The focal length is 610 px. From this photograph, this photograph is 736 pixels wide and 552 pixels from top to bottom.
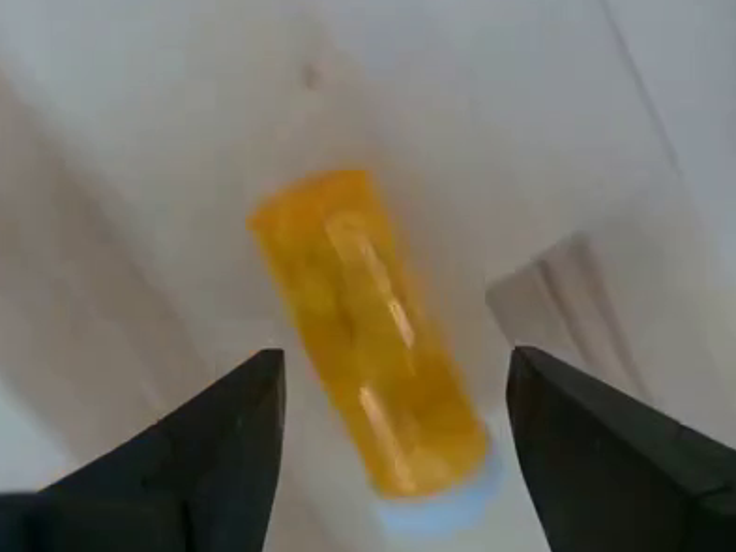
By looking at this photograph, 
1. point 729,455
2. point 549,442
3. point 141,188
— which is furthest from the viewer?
point 141,188

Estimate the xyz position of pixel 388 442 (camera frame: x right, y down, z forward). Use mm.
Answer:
(4, 31, 112)

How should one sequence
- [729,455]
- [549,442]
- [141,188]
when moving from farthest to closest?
[141,188] → [549,442] → [729,455]

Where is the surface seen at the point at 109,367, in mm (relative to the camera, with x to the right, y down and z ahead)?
(-53, 19, 122)

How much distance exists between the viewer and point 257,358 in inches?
3.94

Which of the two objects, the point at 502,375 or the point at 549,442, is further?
the point at 502,375

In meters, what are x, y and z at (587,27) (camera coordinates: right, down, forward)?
(0.039, -0.044, 0.108)

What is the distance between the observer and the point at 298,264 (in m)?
0.108

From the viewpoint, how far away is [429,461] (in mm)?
113

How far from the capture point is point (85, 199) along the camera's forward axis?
111mm

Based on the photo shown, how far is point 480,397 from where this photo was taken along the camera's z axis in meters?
0.131

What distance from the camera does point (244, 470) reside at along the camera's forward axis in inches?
3.06

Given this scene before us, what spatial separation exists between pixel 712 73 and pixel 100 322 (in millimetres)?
125

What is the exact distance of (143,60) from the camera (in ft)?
0.342

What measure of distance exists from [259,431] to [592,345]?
0.077 m

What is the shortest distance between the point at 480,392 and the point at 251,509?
0.205 feet

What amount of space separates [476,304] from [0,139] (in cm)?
9.5

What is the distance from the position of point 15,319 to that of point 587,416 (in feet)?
0.346

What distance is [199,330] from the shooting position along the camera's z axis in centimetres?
12.1

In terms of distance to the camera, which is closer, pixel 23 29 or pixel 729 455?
pixel 729 455

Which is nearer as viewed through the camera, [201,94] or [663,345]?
[201,94]

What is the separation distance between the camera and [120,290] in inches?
4.62

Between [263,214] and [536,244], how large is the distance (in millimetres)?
53
